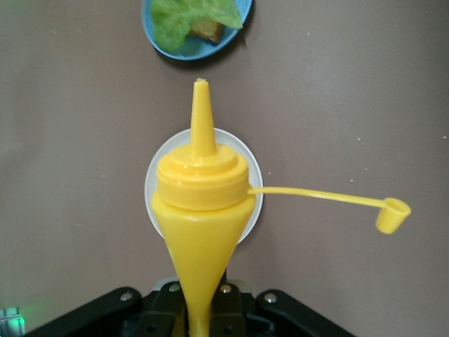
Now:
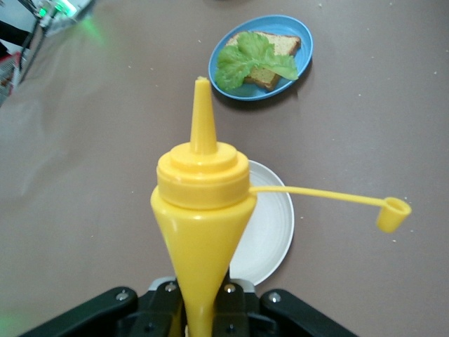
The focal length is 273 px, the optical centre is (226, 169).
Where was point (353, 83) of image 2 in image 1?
[301, 21]
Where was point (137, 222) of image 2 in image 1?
[116, 205]
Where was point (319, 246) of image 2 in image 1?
[288, 198]
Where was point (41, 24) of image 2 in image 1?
out of view
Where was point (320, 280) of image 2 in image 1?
[293, 227]
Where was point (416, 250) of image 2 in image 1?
[371, 186]
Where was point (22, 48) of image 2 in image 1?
out of view
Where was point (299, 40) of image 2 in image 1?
out of view
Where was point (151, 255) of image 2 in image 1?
[137, 233]
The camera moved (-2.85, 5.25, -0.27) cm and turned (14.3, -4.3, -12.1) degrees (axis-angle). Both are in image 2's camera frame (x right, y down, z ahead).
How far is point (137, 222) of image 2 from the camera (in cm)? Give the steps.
Same point in image 1: (116, 205)
Lens distortion: small
With the camera's turn undone = (116, 205) rotated by (-14.3, 4.3, 12.1) degrees = (121, 252)
Disparity in y = 252 - 222 = 30 px
Pixels from centre = 252 - 169 = 83 px
Depth = (focal length · move down - pixels from centre · move ahead) / disparity = (273 · 5.25 - 83 · (-0.27)) / 30 = (1433.25 - (-22.41)) / 30 = 1455.66 / 30 = 48.5 cm
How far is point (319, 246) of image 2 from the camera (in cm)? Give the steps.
Same point in image 1: (288, 198)
Lens distortion: small
With the camera's turn undone = (288, 198) rotated by (-14.3, 4.3, 12.1) degrees = (299, 287)
Disparity in y = 287 - 246 = 41 px
Pixels from centre = 287 - 169 = 118 px
Depth = (focal length · move down - pixels from centre · move ahead) / disparity = (273 · 5.25 - 118 · (-0.27)) / 41 = (1433.25 - (-31.86)) / 41 = 1465.11 / 41 = 35.7 cm
